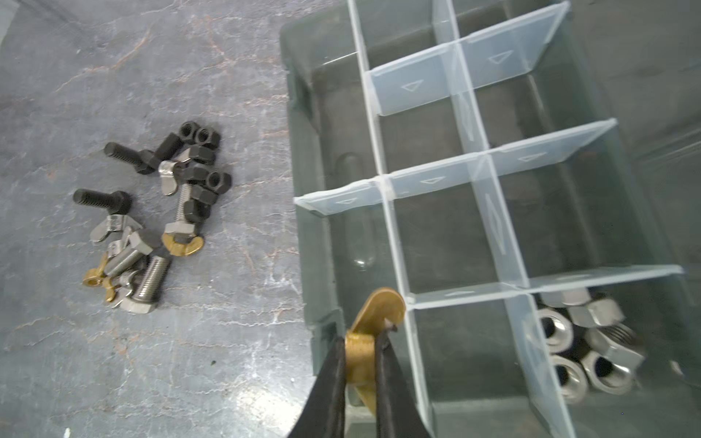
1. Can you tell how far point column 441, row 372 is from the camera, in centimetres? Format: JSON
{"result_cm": 17}
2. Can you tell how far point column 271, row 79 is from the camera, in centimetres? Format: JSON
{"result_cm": 27}
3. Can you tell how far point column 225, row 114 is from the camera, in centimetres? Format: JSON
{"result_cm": 27}
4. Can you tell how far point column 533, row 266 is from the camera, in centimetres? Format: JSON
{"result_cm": 17}
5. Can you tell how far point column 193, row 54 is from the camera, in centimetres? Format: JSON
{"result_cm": 31}
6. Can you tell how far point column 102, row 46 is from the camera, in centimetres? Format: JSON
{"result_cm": 36}
